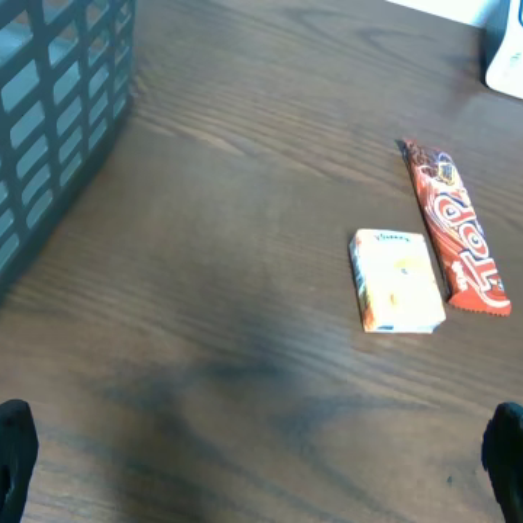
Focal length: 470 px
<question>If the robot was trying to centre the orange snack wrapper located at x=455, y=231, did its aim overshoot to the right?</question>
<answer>no</answer>
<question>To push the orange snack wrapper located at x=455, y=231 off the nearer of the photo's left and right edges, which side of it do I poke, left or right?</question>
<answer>left</answer>
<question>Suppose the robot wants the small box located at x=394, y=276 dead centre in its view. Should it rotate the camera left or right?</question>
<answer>right</answer>
